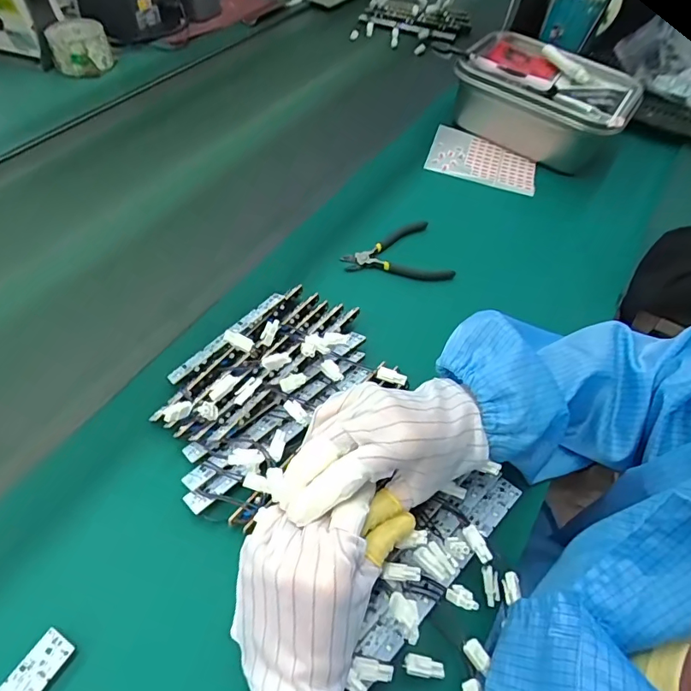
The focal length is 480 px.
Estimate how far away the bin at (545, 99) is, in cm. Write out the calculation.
Edges: (456, 62), (623, 131)
Actual size ≈ 26.3 cm
Size in pixels = √((623 − 456)² + (131 − 62)²) = 181 px
Distance = focal length × actual size ÷ size in pixels = 480 × 26.3 ÷ 181 = 69.7 cm
